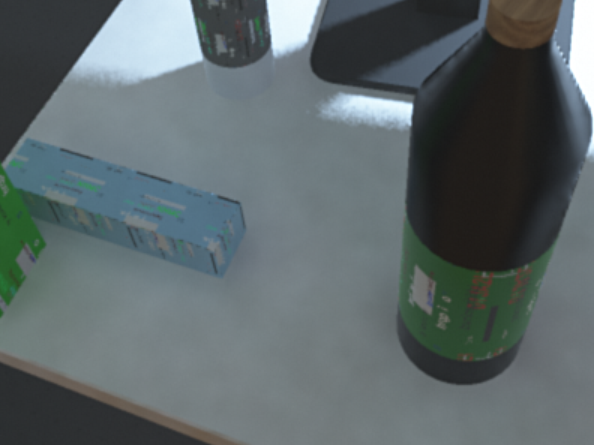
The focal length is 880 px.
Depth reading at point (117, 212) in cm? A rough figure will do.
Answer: 65
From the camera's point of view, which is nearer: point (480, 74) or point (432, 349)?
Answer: point (480, 74)
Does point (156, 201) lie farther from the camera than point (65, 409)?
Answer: No
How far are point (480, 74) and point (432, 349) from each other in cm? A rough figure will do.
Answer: 24
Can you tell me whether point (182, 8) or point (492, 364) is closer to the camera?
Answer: point (492, 364)
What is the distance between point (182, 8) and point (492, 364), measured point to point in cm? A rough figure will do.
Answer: 44
